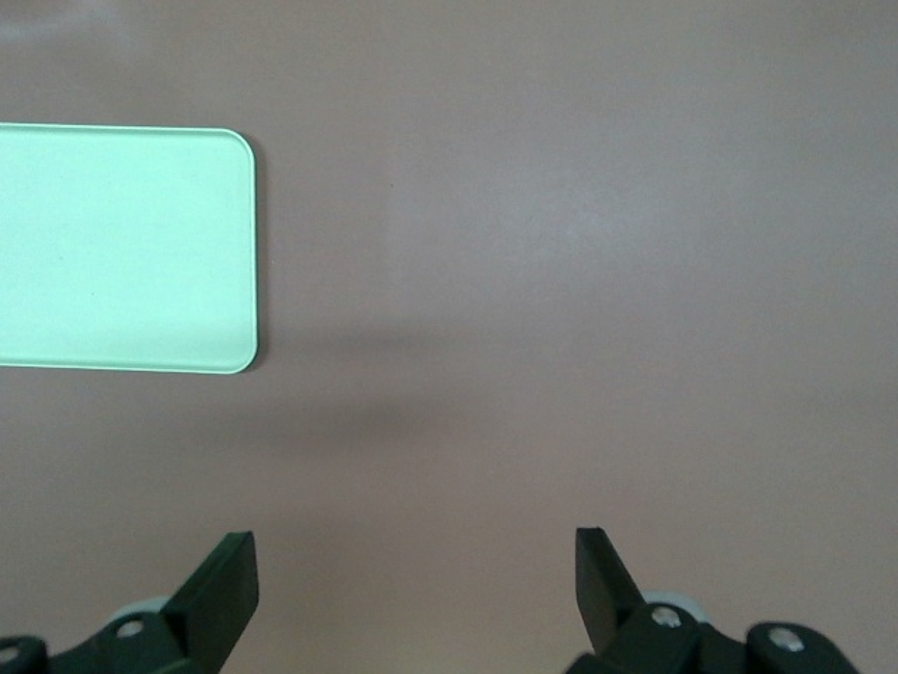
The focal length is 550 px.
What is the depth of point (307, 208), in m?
0.592
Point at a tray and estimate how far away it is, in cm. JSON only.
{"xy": [129, 221], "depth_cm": 59.6}
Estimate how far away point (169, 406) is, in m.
0.627
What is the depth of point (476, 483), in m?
0.628
